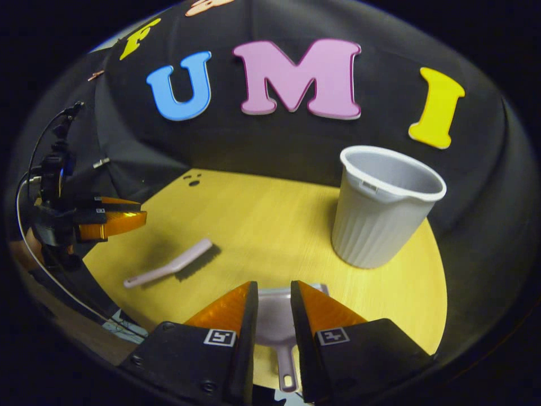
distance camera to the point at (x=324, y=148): 54.1 centimeters.
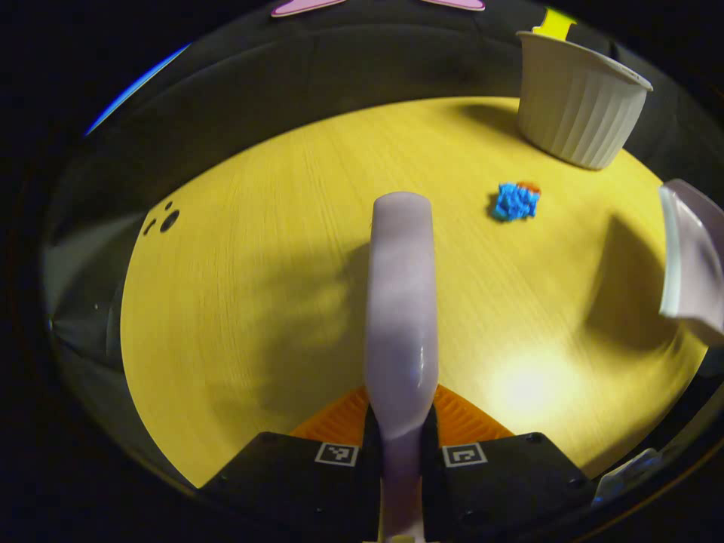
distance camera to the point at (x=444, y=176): 23.8 centimeters.
